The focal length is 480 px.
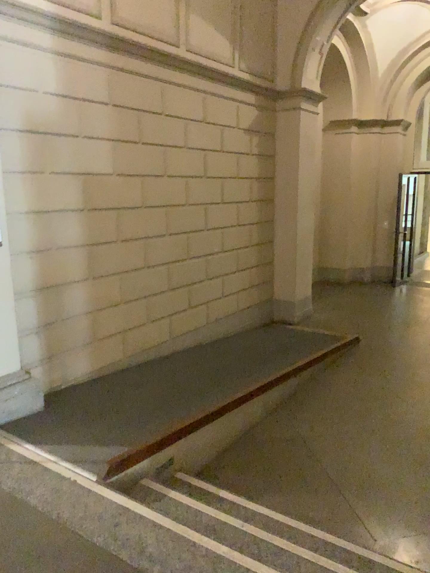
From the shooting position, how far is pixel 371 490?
10.0 feet

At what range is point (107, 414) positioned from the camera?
3357mm

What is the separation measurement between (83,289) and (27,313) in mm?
593

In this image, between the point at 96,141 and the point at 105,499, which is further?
the point at 96,141

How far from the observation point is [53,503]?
234 centimetres

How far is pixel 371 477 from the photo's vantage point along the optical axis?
10.5ft

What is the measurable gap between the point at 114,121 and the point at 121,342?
1.93m

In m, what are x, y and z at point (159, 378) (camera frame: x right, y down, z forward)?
(-0.50, 0.82, 4.20)

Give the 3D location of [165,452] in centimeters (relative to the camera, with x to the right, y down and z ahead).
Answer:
(-31, 103, 293)

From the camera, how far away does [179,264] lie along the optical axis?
4906 mm

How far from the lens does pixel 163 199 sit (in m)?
4.62

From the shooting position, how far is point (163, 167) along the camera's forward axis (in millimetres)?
4574

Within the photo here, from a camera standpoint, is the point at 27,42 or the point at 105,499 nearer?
the point at 105,499

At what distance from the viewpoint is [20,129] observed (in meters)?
3.28

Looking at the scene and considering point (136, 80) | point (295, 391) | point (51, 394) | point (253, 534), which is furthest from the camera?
point (295, 391)

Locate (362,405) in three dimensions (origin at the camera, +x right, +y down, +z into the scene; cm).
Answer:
(130, 107, 424)

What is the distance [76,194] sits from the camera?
3.75 m

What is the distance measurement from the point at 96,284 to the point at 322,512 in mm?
2436

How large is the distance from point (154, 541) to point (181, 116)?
150 inches

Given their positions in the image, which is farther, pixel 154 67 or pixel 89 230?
pixel 154 67

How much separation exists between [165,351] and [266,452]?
1.73 metres

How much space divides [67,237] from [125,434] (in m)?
1.60

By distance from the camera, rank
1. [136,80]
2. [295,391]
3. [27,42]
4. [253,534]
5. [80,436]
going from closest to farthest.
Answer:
[253,534]
[80,436]
[27,42]
[136,80]
[295,391]
